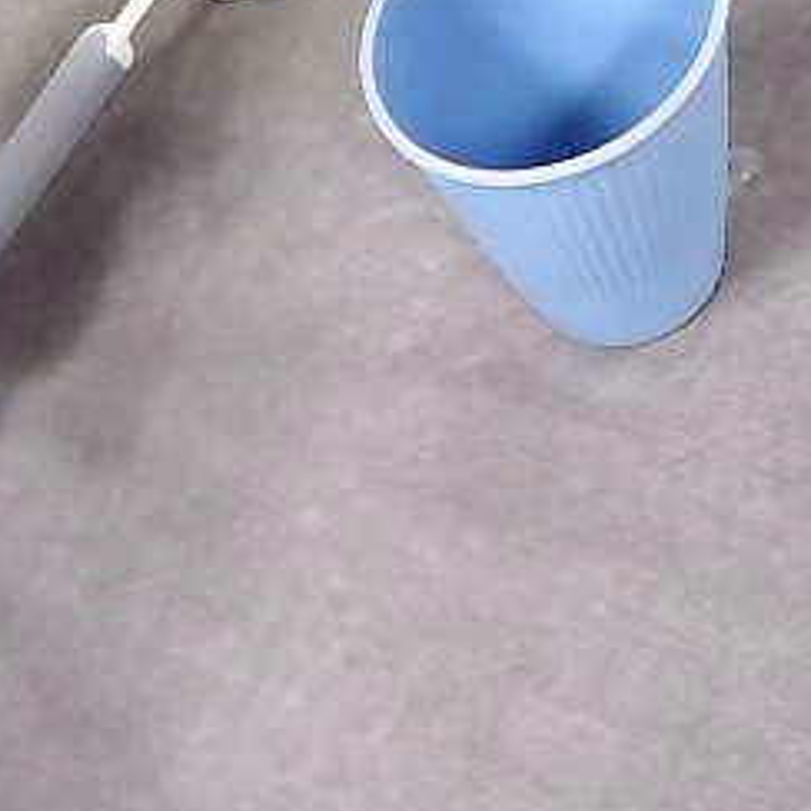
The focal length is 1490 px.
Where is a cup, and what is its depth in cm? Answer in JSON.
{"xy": [543, 38], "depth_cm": 38.1}
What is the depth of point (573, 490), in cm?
40.2
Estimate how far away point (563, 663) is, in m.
0.385
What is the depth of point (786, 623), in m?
0.371
